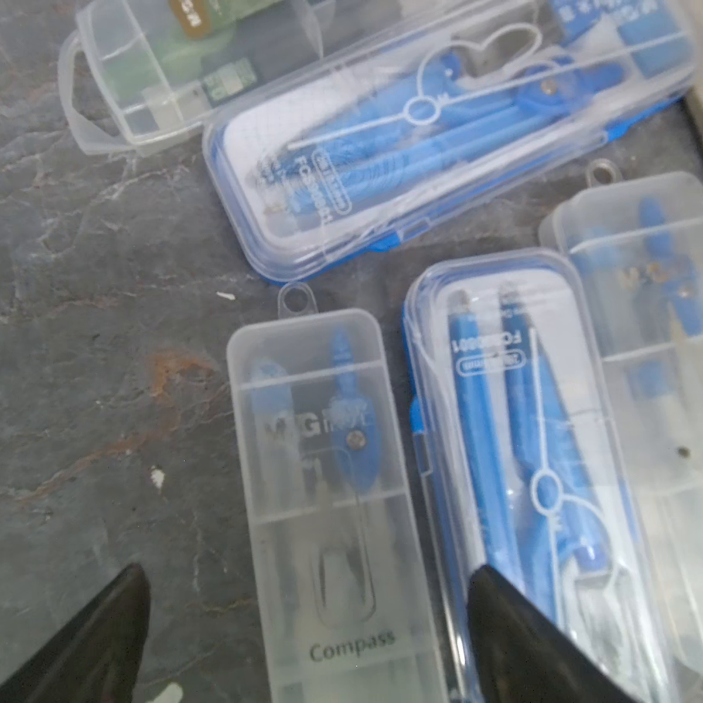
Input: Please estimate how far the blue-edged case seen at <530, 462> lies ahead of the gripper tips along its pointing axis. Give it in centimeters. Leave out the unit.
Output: 1.7
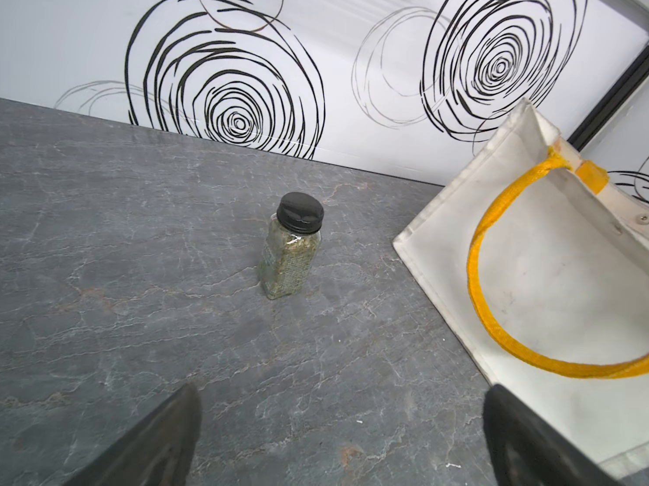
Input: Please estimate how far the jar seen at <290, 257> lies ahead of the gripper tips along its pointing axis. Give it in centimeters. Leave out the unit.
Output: 16.9
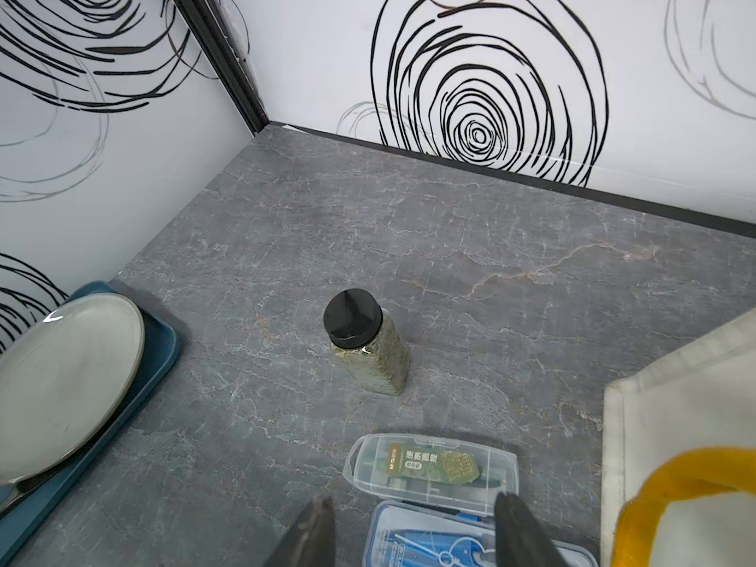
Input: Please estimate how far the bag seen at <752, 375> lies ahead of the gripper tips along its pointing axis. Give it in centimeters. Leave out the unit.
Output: 6.8
